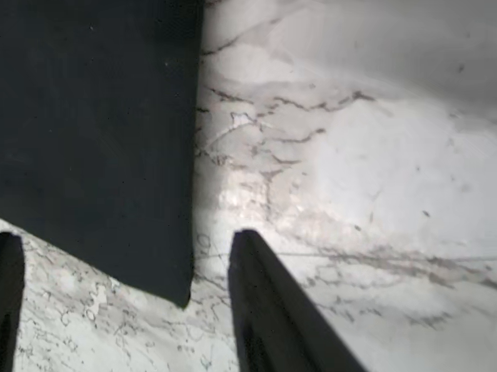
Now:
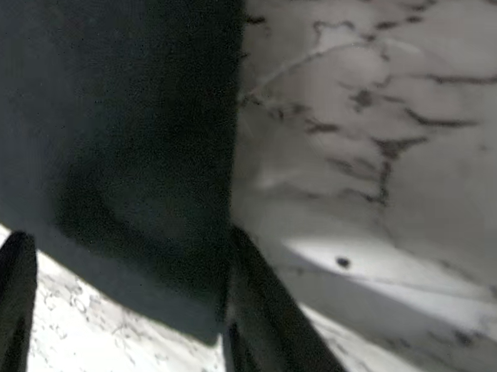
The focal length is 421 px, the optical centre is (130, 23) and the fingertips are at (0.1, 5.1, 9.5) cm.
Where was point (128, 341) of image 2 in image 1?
[126, 337]
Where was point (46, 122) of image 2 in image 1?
[88, 166]
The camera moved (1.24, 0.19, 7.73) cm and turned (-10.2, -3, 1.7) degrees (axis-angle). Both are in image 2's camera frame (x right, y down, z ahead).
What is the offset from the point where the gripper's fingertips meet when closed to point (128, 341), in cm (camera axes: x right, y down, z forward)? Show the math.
Match in image 1: (126, 337)
Lens distortion: small
With the camera's turn undone = (126, 337) rotated by (10.2, 3, -1.7) degrees = (155, 233)
Parallax in y = 233 - 341 = -108 px
Pixels from centre = 233 - 23 = 210 px
Depth = (focal length · move down - pixels from centre · move ahead) / parallax = (421 · 0.19 - 210 · 7.73) / (-108) = (79.99 - 1623.3) / (-108) = -1543.31 / (-108) = 14.3 cm
Right of the camera ≈ -0.1 cm
Down from the camera ≈ 10.1 cm
Offset = (right, down, depth) - fingertips = (-0.1, 10.1, 14.3) - (0.1, 5.1, 9.5) = (-0.2, 5.0, 4.8) cm
Between the fingers? no
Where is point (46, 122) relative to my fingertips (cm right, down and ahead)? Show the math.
Match in image 1: (88, 166)
Lens distortion: small
With the camera's turn undone = (88, 166) rotated by (10.2, 3, -1.7) degrees = (115, 87)
Parallax in x = 115 - 46 = 69 px
Pixels from centre = 115 - 130 = -15 px
Depth = (focal length · move right - pixels from centre · move ahead) / parallax = (421 · 1.24 - (-15) · 7.73) / 69 = (522.04 - (-115.95)) / 69 = 637.99 / 69 = 9.2 cm
Right of the camera ≈ -1.8 cm
Down from the camera ≈ 2.0 cm
Offset = (right, down, depth) - fingertips = (-1.8, 2.0, 9.2) - (0.1, 5.1, 9.5) = (-1.9, -3.1, -0.3) cm
Between the fingers? no
